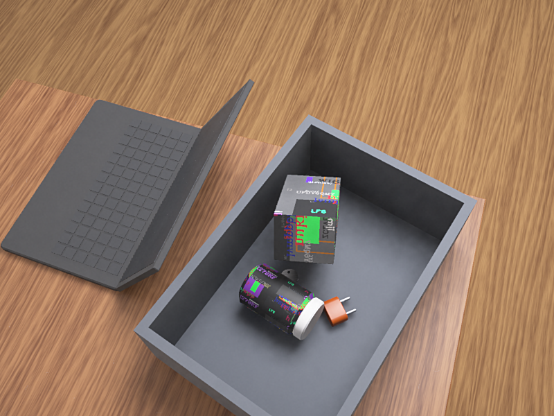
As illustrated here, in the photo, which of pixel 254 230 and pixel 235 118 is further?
pixel 254 230

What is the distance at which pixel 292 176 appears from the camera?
79.8cm

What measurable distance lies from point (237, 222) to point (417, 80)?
1394 millimetres

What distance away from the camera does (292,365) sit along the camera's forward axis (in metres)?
0.76

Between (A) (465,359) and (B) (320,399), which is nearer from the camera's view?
(B) (320,399)

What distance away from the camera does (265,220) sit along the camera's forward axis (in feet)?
2.77

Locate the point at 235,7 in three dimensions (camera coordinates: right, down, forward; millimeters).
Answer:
(-156, -761, 2162)

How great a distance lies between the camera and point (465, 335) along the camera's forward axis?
1520 millimetres

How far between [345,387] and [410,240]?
0.24 m

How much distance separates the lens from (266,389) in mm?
745

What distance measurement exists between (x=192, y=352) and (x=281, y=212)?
238 millimetres

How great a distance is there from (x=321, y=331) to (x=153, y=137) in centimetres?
42.0

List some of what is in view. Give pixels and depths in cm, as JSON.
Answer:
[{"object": "plug", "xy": [336, 310], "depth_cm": 77.5}, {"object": "jar", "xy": [280, 301], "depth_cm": 73.8}, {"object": "laptop", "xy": [120, 193], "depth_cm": 88.8}, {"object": "box", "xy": [307, 219], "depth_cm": 69.0}]

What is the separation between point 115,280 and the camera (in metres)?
0.82

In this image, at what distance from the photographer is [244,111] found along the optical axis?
1916 millimetres

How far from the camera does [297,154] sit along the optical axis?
82.2 centimetres

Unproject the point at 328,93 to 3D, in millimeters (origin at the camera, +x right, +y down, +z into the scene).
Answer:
(176, -391, 1941)
